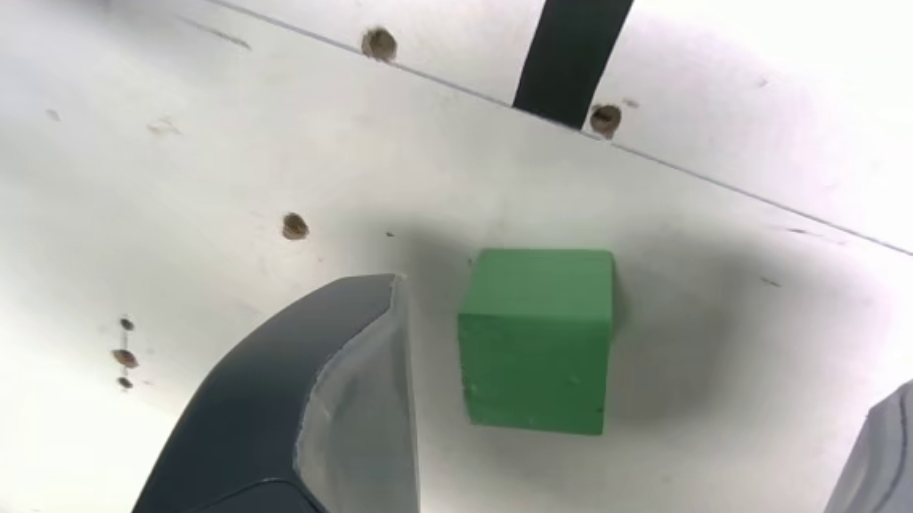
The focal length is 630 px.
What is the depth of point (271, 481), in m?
0.076
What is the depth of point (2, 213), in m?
0.246
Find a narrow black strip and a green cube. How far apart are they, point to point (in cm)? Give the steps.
Narrow black strip: at (578, 35), depth: about 15.6 cm
Green cube: at (538, 342), depth: about 16.5 cm
Difference in the image plane: about 7.8 cm
Depth difference = 16.5 - 15.6 = 0.9 cm
Distance = sqrt(difference in the image plane^2 + depth difference^2) = sqrt(7.8^2 + 0.9^2) = 7.9 cm
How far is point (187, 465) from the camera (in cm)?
8.0
